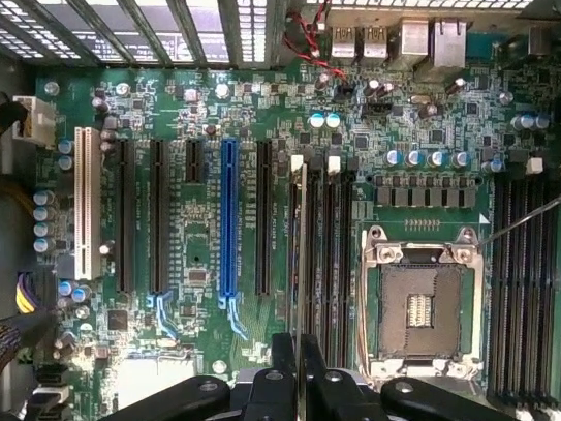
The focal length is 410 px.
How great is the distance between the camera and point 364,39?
0.229m

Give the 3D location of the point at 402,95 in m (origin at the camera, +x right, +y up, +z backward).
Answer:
(0.073, 0.068, -0.247)

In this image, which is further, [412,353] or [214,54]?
[412,353]

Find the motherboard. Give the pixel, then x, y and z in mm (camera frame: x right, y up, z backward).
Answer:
(203, 250), at (-46, -24, -241)

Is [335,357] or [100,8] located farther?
[335,357]

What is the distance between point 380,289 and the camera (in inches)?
9.65

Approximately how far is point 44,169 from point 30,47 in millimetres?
67

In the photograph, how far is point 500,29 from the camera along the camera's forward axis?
0.757 ft

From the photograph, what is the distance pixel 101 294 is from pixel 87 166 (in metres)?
0.077

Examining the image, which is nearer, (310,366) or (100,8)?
(310,366)

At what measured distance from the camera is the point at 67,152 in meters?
0.229

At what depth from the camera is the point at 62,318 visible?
0.774 ft

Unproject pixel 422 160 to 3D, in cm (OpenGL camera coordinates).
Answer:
(8.2, 2.9, -24.1)

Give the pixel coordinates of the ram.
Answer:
(298,269)

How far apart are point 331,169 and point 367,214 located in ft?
0.132

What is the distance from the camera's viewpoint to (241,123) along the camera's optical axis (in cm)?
24.2

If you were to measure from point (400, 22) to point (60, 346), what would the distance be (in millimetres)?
259

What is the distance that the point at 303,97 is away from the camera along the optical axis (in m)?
0.244

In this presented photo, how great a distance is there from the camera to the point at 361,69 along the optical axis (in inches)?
9.64
